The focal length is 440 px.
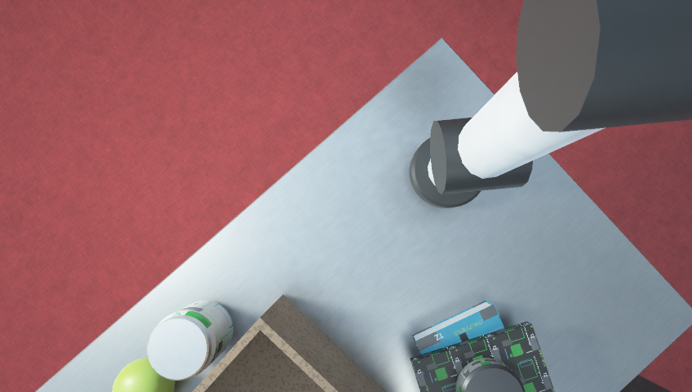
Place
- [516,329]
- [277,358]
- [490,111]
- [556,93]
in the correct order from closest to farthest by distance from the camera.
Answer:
[556,93] → [490,111] → [516,329] → [277,358]

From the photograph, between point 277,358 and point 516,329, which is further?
point 277,358

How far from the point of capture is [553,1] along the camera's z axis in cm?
20.8

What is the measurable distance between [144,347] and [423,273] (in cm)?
44.0

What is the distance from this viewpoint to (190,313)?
1.888 ft

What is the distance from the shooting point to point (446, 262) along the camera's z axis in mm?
666

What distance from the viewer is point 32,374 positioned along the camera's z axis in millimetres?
1457

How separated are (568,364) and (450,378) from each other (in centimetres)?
19.6

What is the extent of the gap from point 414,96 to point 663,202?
49.44 inches

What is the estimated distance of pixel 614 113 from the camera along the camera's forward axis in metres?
0.198

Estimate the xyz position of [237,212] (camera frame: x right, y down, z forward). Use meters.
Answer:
(-0.369, 0.057, 1.486)

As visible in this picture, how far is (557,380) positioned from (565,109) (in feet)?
1.926

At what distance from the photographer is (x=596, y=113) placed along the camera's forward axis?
19.6 centimetres

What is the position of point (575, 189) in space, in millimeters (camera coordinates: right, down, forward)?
(354, -11, 672)

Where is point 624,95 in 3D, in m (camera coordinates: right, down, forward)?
(0.121, -0.044, 0.189)

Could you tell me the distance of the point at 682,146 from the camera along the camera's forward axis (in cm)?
148.3

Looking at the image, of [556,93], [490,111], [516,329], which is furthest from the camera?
[516,329]

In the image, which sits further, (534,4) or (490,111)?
(490,111)

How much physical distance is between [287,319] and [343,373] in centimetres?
9.9

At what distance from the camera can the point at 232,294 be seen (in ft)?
2.188

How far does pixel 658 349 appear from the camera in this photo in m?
0.654

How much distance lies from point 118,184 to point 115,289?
0.357 m
